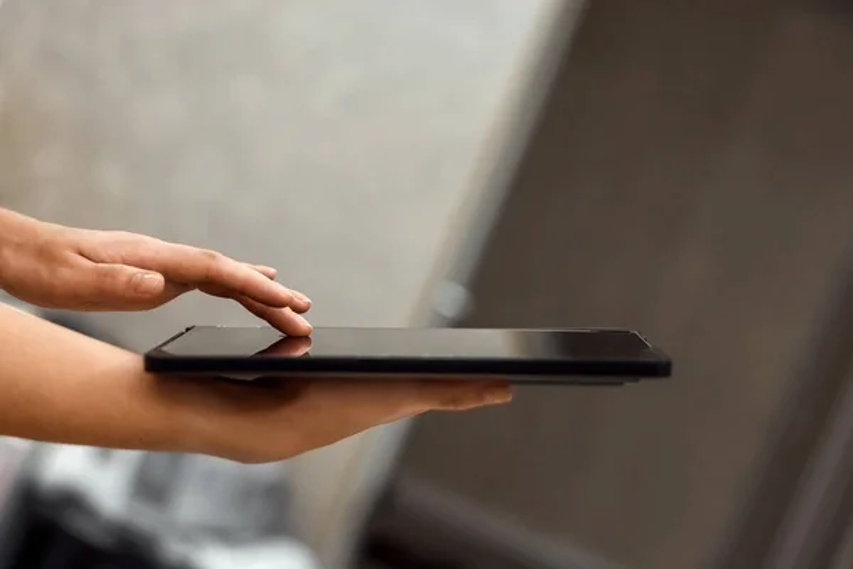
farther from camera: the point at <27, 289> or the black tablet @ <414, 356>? The point at <27, 289>.
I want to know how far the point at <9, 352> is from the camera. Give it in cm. 68.1 centimetres.
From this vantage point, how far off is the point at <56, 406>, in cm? 68.4 centimetres.
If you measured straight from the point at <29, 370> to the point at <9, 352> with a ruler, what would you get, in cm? 1.3 centimetres.
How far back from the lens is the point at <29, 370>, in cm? 68.1 centimetres.
